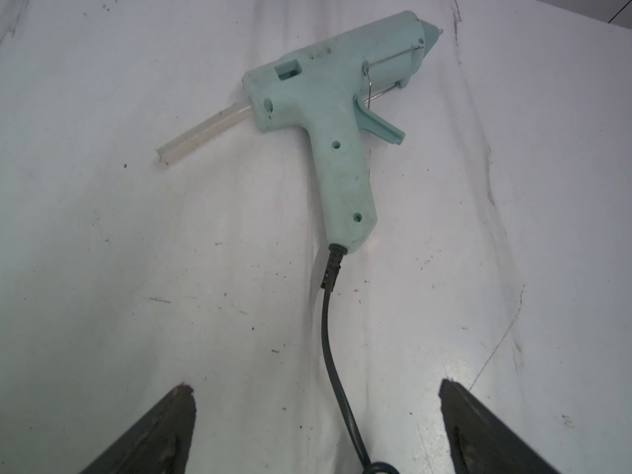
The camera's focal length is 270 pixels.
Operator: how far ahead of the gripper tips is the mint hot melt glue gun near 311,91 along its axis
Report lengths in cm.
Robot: 13.9
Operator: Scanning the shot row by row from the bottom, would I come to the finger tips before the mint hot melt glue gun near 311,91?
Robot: yes
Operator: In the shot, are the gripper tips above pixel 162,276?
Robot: no
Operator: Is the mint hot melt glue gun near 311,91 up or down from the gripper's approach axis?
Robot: up
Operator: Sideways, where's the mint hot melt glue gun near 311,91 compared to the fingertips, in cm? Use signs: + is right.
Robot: 0.3
